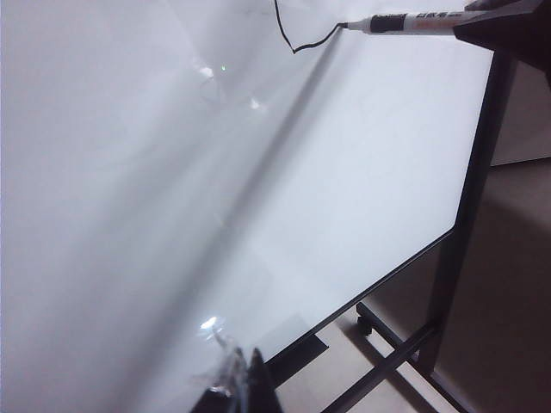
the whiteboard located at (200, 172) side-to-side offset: 0.060 m left
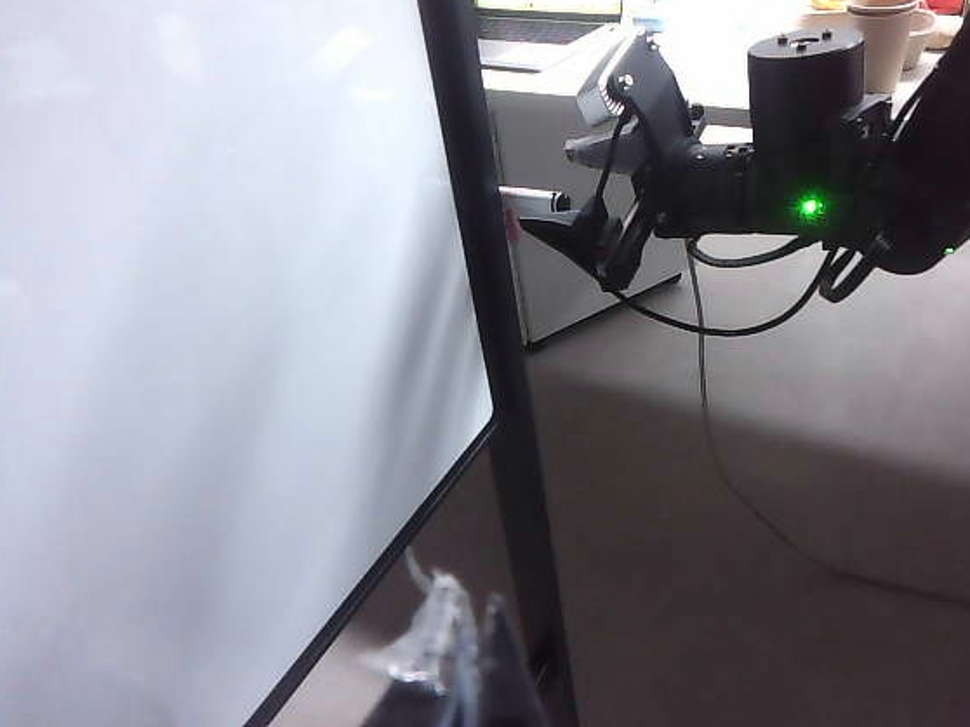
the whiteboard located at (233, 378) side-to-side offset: 0.146 m left
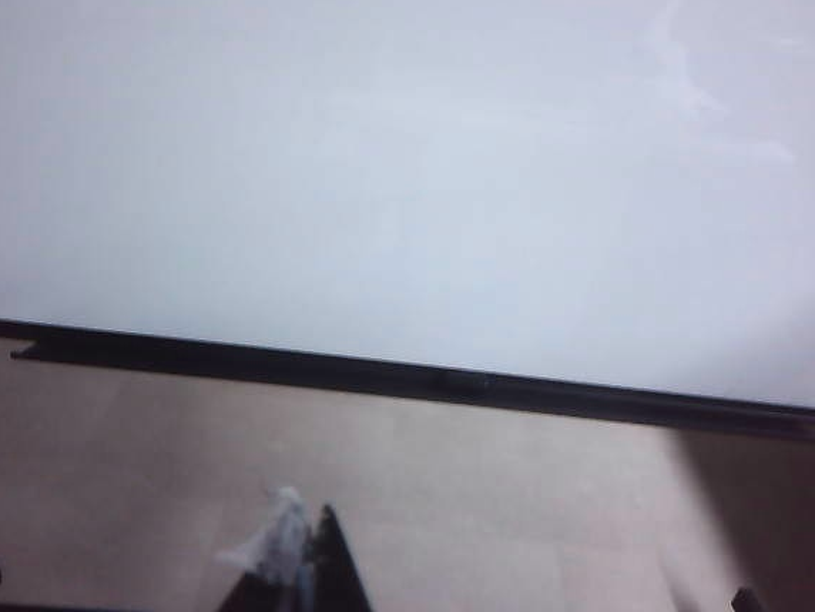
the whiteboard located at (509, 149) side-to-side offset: 0.096 m right
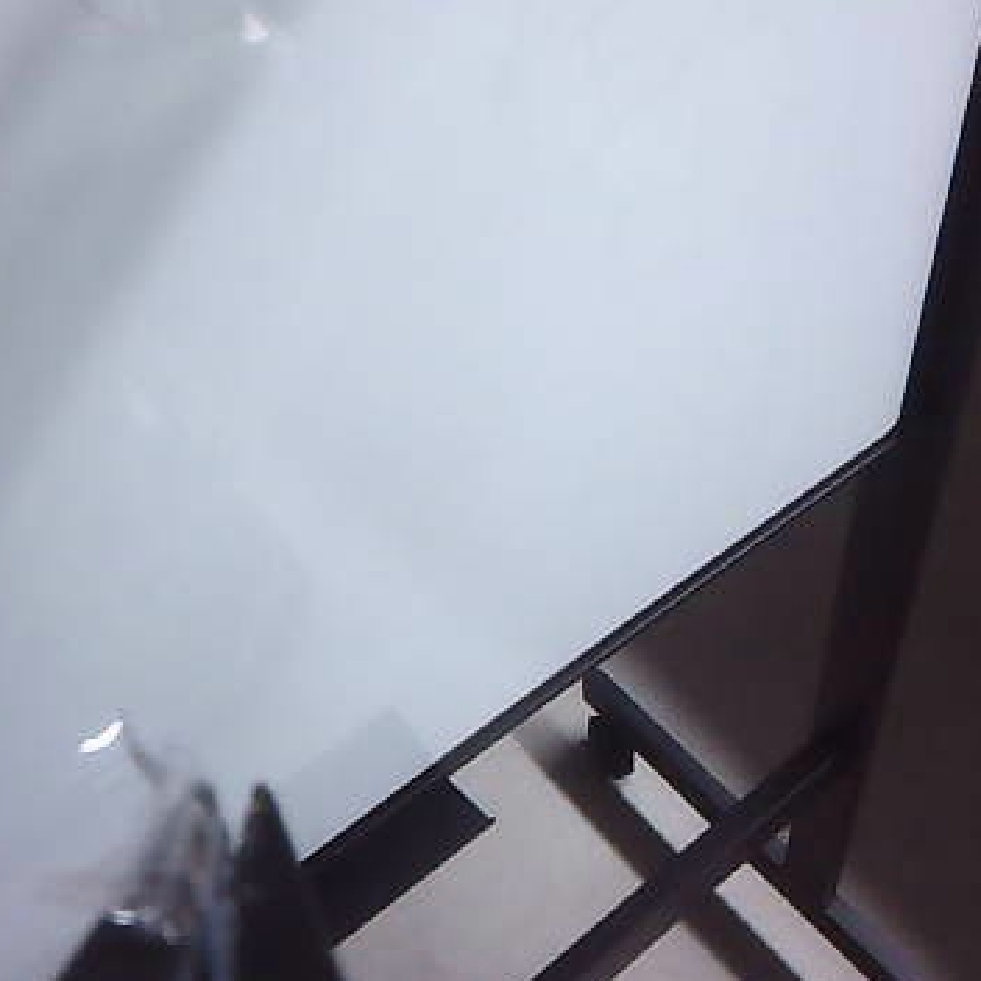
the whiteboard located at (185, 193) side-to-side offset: 0.035 m left
